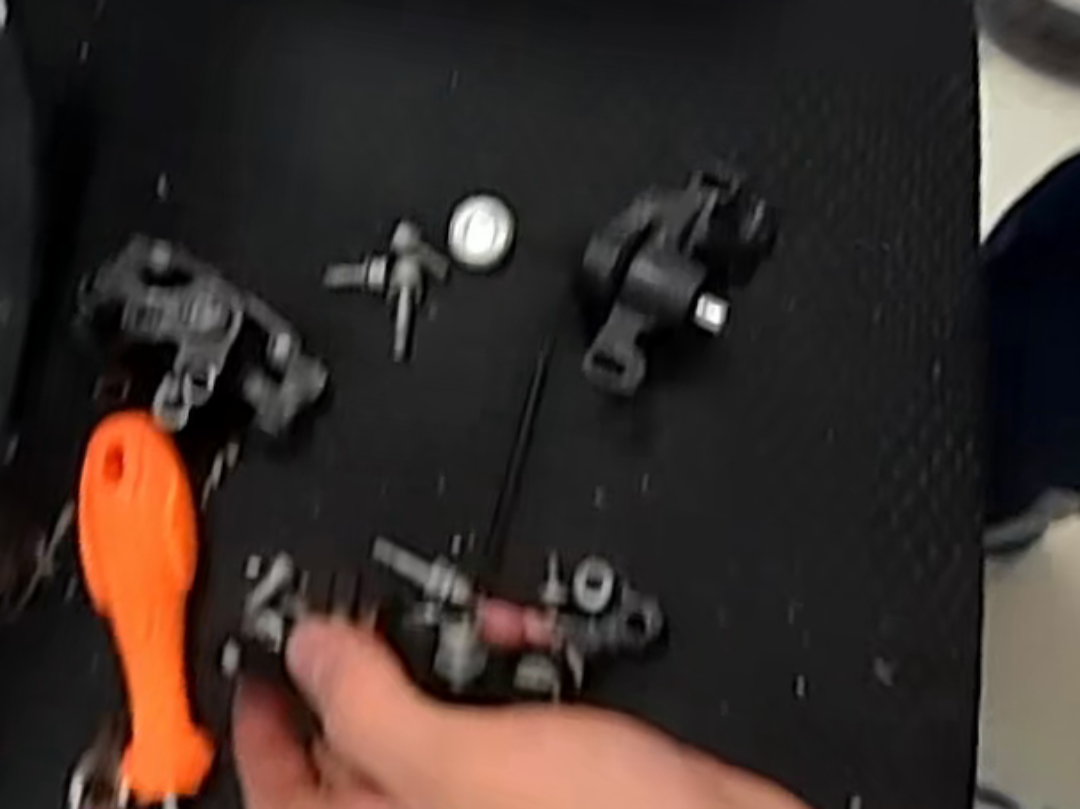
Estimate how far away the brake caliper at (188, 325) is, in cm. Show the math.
Opposite edges: (111, 257), (291, 437)
Actual size ≈ 8.1 cm
Size in the image = √((291 - 111)² + (437 - 257)²) = 255 px
Focal length ≈ 1210 px
Depth = focal length × actual size / size in the image = 1210 × 8.1 / 255 = 38.4 cm
